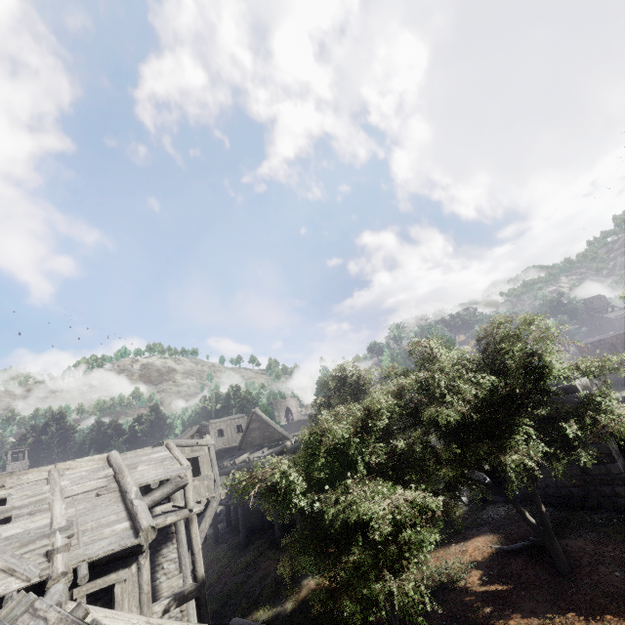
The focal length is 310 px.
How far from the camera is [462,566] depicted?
1195 cm

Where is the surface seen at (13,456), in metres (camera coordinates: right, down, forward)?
(-61.84, 29.76, 64.56)

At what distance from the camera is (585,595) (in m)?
8.92

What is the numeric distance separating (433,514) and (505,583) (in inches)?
185

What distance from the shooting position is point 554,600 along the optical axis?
367 inches

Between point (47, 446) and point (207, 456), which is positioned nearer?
point (207, 456)

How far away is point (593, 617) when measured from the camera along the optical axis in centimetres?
825

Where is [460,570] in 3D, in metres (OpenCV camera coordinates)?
(5.59, 9.76, 11.81)

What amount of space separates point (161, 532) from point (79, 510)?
4.94 m

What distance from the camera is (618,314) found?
246 ft

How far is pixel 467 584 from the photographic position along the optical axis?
1112cm

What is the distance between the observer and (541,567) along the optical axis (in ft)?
34.4

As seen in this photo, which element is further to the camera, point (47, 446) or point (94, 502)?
point (47, 446)

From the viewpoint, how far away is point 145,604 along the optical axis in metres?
9.60

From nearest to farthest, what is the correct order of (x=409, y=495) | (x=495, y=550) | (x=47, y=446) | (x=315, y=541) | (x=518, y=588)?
(x=409, y=495), (x=315, y=541), (x=518, y=588), (x=495, y=550), (x=47, y=446)

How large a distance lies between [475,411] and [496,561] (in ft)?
21.5

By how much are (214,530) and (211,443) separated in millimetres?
13427

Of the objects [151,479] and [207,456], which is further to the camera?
[207,456]

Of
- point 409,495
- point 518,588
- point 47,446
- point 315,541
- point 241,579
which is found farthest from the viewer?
point 47,446

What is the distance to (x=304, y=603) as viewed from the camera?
46.6ft

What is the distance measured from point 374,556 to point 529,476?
6697 millimetres

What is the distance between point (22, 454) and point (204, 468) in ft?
279

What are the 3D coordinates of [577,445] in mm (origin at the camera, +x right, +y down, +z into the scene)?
(8425, 4236, 9930)
